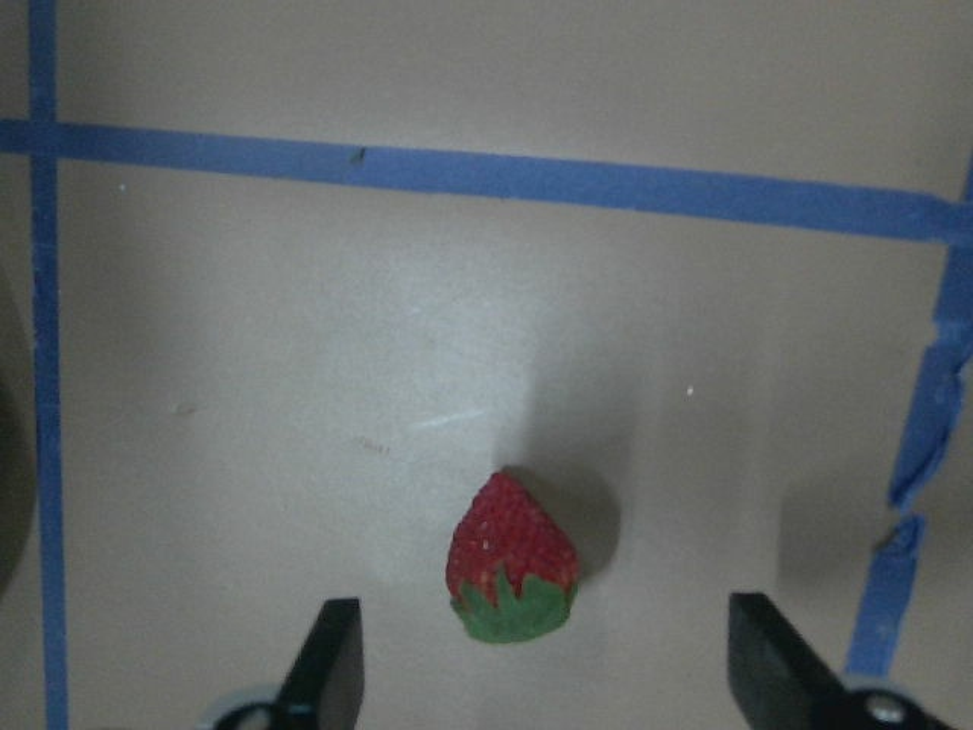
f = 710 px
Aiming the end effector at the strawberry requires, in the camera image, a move up.
